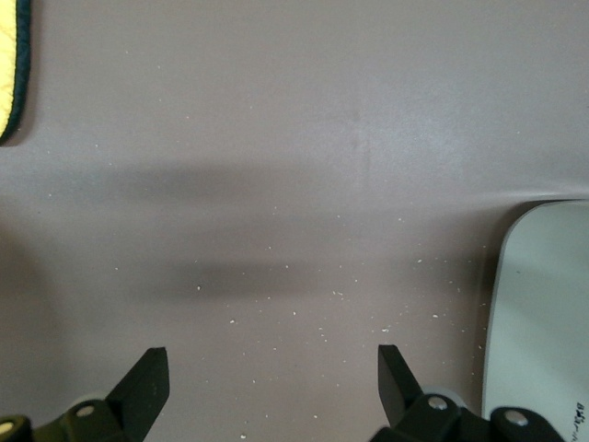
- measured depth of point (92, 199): 31.2 centimeters.
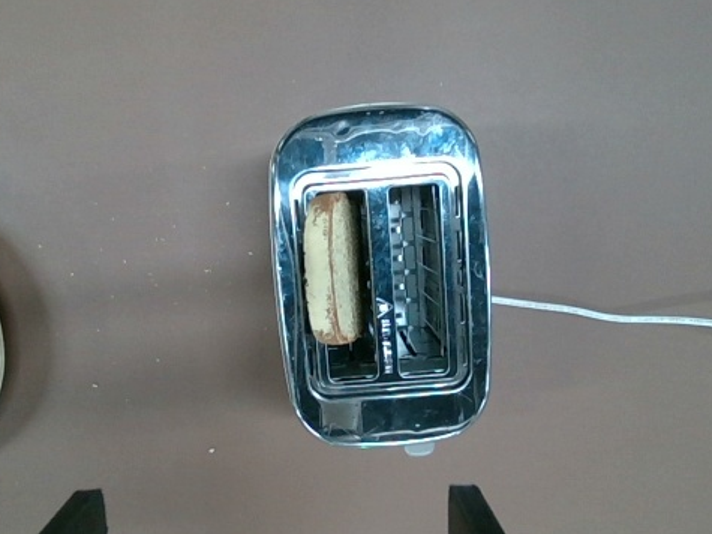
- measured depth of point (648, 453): 63.4 centimeters.
